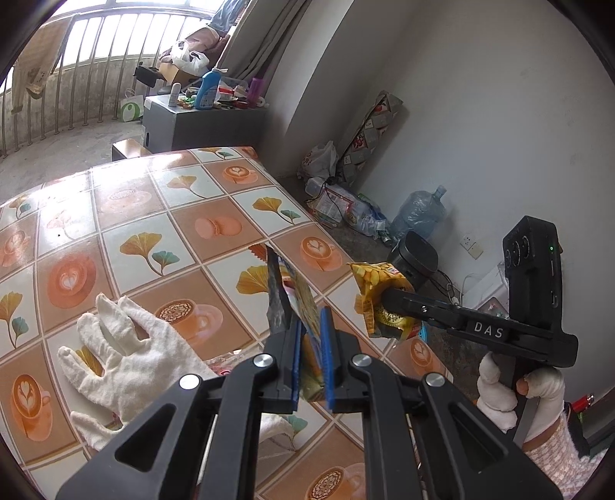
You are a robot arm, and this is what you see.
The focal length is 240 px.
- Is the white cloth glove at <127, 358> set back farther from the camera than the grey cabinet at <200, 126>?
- Nope
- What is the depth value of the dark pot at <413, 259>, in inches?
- 40.5 in
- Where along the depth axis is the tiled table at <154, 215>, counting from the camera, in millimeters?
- 242 mm
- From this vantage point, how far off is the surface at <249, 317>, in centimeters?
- 21.4 cm
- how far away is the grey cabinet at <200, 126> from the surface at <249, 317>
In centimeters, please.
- 92.2 cm
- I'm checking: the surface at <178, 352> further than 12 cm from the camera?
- Yep
